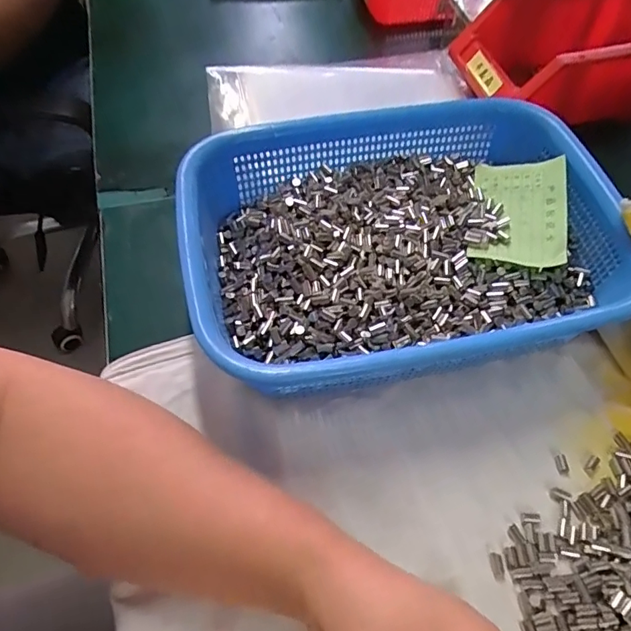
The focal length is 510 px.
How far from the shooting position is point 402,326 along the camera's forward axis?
1.046 ft

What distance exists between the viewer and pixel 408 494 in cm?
29.9

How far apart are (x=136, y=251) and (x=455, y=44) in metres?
0.360

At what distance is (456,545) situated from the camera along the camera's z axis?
0.931ft

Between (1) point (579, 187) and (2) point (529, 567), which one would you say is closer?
(2) point (529, 567)

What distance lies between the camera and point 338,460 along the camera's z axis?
309 mm

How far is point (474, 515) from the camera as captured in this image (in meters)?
0.292

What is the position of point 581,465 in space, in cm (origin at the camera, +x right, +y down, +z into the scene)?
(16.6, 9.3, 30.9)

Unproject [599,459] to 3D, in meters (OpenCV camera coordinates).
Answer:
(0.178, 0.090, 0.310)

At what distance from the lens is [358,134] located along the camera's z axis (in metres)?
0.388

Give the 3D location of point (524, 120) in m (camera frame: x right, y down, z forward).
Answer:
(0.154, -0.144, 0.374)

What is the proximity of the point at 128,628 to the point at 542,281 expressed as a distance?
326mm

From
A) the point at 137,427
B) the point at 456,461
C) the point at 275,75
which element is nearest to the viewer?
the point at 137,427

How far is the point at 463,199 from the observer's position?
0.379m

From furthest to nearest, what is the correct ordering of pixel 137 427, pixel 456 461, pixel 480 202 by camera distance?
pixel 480 202, pixel 456 461, pixel 137 427

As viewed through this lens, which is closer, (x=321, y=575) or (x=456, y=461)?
(x=321, y=575)

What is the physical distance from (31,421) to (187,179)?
0.182 metres

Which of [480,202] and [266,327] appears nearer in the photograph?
[266,327]

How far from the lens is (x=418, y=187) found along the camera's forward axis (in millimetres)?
386

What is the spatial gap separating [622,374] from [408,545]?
19.2 cm

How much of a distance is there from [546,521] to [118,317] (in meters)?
0.389

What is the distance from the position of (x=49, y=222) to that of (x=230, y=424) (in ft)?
3.669

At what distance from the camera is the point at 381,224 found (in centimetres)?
35.4
